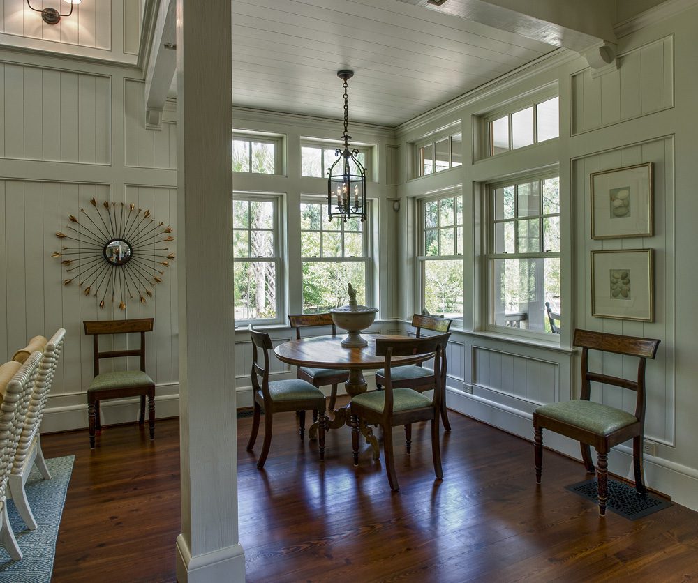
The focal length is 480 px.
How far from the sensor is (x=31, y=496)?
2799mm

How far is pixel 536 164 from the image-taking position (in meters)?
3.61

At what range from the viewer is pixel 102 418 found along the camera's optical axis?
406 centimetres

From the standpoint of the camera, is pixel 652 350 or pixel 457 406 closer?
pixel 652 350

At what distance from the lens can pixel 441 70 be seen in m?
3.74

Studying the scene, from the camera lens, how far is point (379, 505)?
270 centimetres

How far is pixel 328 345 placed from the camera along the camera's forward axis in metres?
3.73

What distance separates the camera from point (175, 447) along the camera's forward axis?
3.59 metres

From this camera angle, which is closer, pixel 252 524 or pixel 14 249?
pixel 252 524

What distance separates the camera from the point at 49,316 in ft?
12.7

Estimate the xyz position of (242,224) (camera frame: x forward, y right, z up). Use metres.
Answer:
(4.75, -1.06, 0.66)

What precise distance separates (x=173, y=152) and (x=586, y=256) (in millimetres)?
3491

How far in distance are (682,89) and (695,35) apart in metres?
0.28

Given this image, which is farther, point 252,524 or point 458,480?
point 458,480

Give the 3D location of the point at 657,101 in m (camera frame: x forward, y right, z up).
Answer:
(2.80, 1.81, 1.12)

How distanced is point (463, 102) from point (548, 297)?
1.93 m

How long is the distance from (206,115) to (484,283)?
9.97 ft

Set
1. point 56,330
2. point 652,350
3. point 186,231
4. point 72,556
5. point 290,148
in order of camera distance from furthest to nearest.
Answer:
point 290,148
point 56,330
point 652,350
point 72,556
point 186,231

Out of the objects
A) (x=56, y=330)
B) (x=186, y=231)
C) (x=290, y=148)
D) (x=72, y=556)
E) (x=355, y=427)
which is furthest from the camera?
(x=290, y=148)

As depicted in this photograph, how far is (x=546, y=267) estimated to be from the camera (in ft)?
12.1

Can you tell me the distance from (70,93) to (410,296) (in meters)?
3.63

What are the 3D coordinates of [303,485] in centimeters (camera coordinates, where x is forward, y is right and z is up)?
(298, -28, -121)

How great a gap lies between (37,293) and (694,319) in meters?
4.57
